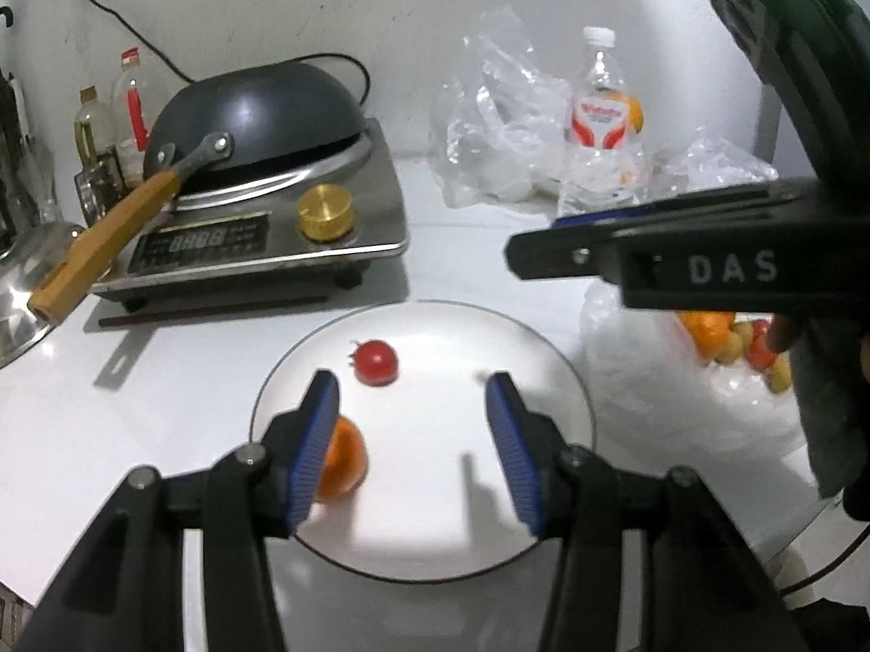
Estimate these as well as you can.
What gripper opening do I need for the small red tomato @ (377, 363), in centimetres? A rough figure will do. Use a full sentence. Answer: In reality, the small red tomato @ (377, 363) is 3 cm wide.
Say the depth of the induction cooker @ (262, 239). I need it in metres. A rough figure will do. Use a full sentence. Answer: Measured from the camera, the induction cooker @ (262, 239) is 0.26 m away.
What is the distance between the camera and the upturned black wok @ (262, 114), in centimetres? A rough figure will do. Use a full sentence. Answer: The camera is separated from the upturned black wok @ (262, 114) by 34 cm.
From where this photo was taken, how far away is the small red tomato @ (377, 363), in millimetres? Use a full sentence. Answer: Looking through the camera, the small red tomato @ (377, 363) is about 219 mm away.
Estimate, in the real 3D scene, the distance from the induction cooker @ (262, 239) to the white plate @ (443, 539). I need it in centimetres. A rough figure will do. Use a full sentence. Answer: The straight-line distance between the induction cooker @ (262, 239) and the white plate @ (443, 539) is 22 cm.
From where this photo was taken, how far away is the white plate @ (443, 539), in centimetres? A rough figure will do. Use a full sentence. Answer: The range from the camera to the white plate @ (443, 539) is 15 cm.
